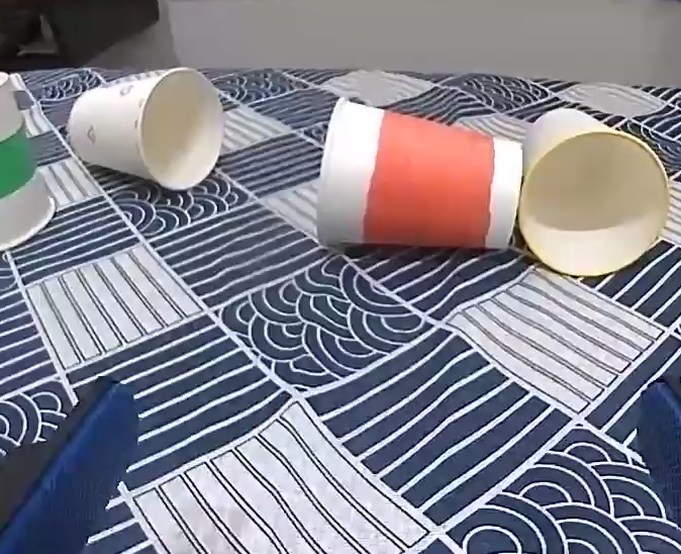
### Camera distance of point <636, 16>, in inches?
36.1 in

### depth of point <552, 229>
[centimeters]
29.1 cm

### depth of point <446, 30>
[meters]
1.006 m

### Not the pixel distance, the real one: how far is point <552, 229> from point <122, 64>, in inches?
38.8 in

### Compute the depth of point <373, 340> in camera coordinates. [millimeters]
264 mm

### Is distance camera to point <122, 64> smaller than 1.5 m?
Yes

